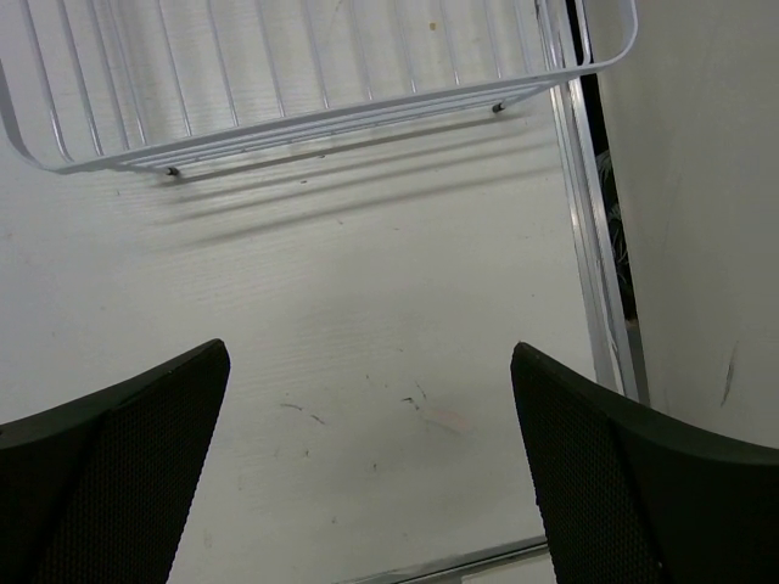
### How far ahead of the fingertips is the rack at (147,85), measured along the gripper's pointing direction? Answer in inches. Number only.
9.4

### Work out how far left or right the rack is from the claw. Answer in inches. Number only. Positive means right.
-6.4

